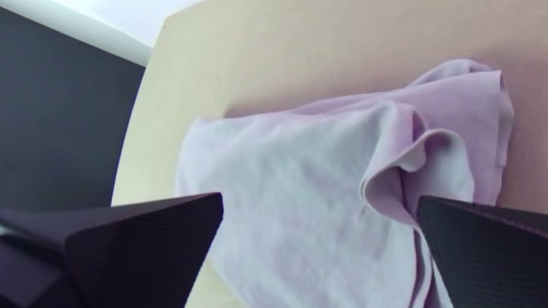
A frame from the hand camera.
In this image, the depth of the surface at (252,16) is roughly 15 inches.
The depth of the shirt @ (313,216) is 8 inches.
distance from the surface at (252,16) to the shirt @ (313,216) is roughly 11 inches
